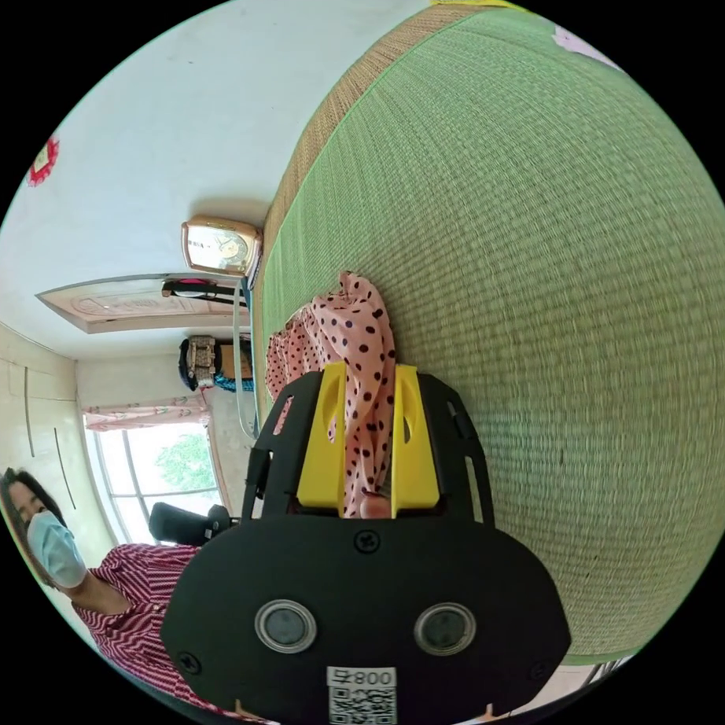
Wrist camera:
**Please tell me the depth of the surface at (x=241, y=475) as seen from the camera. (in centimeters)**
283.8 cm

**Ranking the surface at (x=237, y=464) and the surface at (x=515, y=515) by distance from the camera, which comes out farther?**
The surface at (x=237, y=464)

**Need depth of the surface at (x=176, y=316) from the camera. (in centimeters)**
175.9 cm

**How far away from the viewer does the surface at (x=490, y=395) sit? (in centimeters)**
13.0 cm

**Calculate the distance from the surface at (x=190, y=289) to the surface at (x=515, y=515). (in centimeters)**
164.3 cm

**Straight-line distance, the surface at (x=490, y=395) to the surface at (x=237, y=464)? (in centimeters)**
369.1 cm

